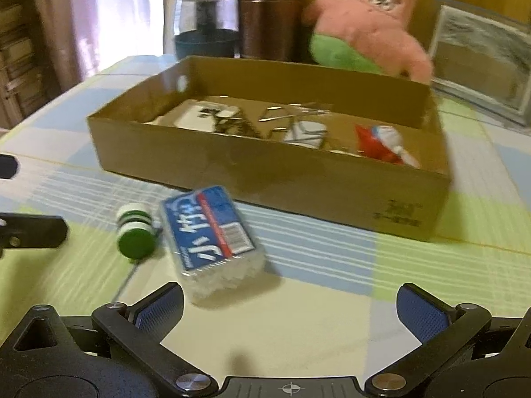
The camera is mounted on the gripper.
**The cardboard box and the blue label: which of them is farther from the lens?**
Of the cardboard box and the blue label, the one farther from the camera is the cardboard box.

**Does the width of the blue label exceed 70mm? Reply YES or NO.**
NO

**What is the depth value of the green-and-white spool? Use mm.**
Along the camera's viewing axis, the green-and-white spool is 224mm out.

